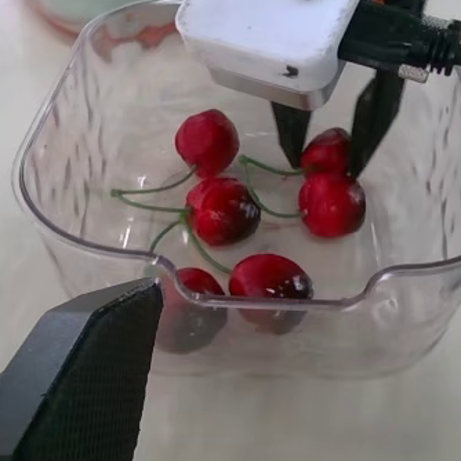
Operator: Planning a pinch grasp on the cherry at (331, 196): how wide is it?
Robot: 2.9 cm.
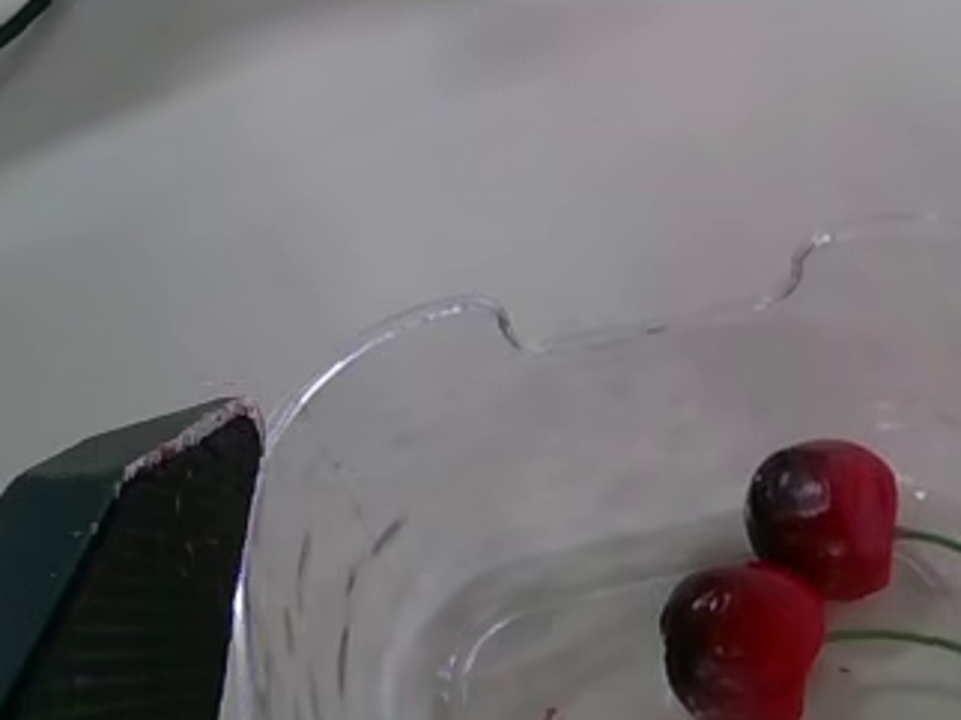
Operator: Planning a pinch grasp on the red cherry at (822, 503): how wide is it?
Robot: 2.8 cm.
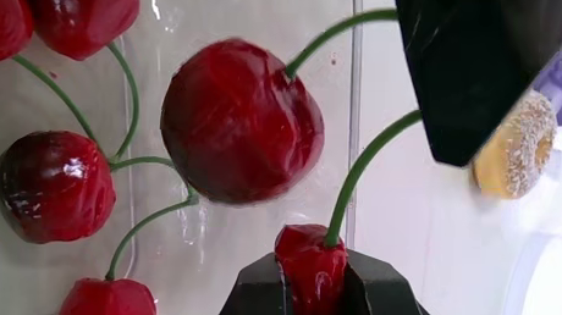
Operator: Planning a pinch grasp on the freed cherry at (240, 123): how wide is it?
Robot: 2.7 cm.
